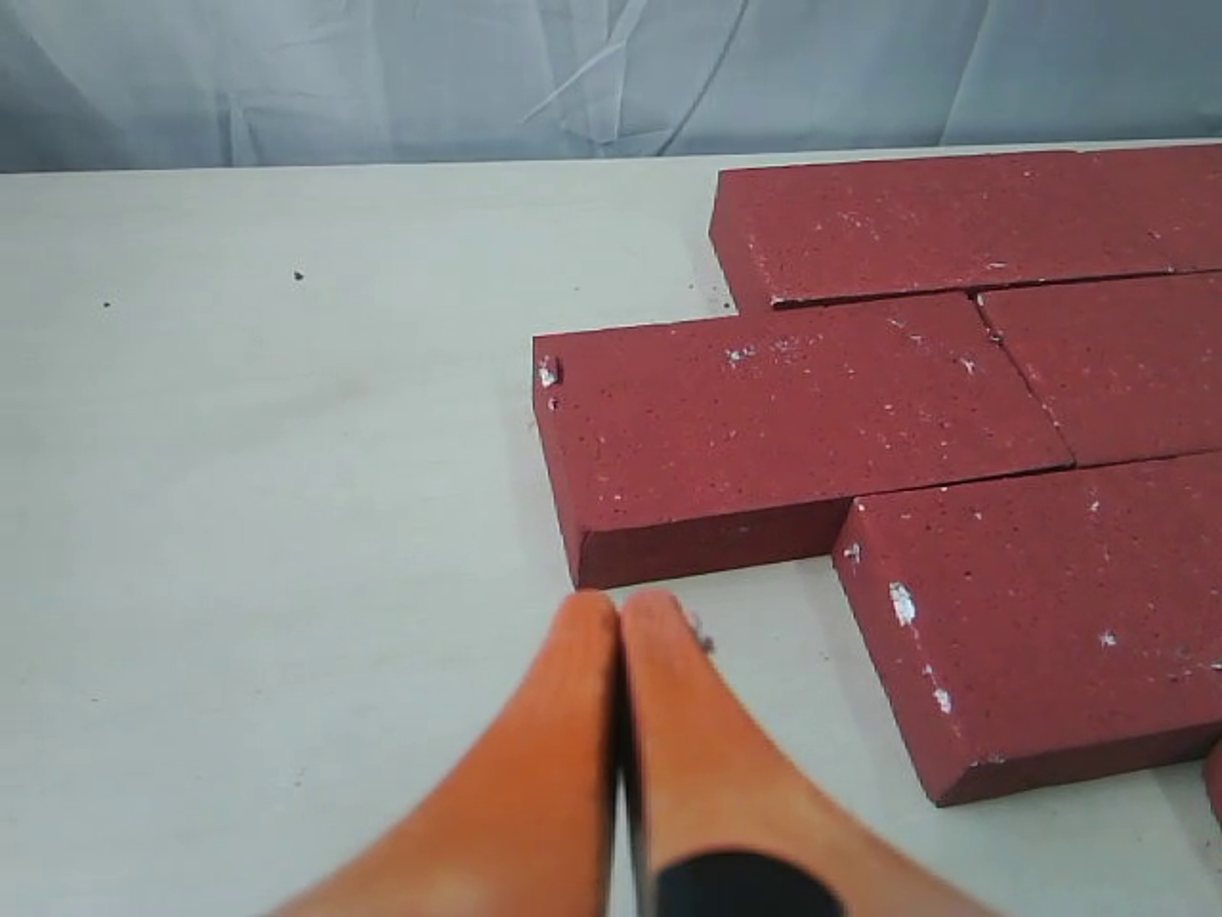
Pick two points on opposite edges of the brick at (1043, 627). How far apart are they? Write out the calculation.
True size ≈ 12.7 cm
Opposite edges: (1024, 479), (1063, 782)
Size in pixels = sqrt((1063 - 1024)^2 + (782 - 479)^2) = 305 px
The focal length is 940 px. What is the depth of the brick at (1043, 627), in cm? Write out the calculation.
Distance = focal length * true size / size in pixels = 940 * 12.7 / 305 = 39.1 cm
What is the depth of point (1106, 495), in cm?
42.5
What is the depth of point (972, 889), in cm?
36.3
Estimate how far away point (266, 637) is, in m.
0.408
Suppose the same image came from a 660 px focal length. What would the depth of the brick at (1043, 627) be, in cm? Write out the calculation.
Distance = focal length * true size / size in pixels = 660 * 12.7 / 305 = 27.5 cm
